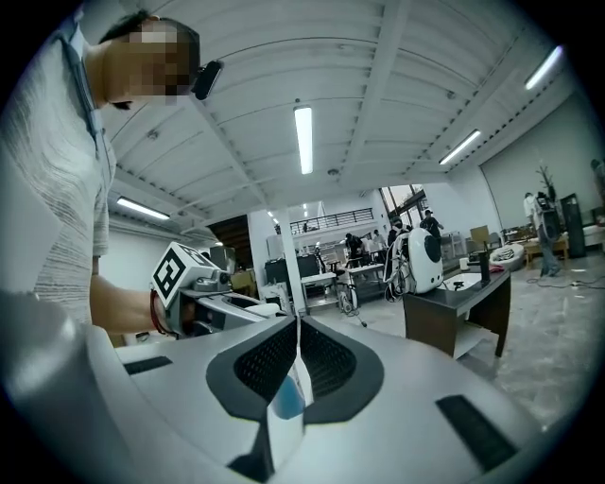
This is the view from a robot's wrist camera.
viewer distance to the point at (223,166) (meters): 2.1
the point at (199,230) observed depth (meters): 4.0
depth at the point at (363,320) (meters): 2.1
the point at (378,221) observed depth (meters): 4.4
the point at (371,182) depth (meters): 3.3
Distance (the point at (223,166), the point at (363,320)) (meters): 3.5
foreground pick, the point at (299,202) vs the point at (360,198): point at (299,202)
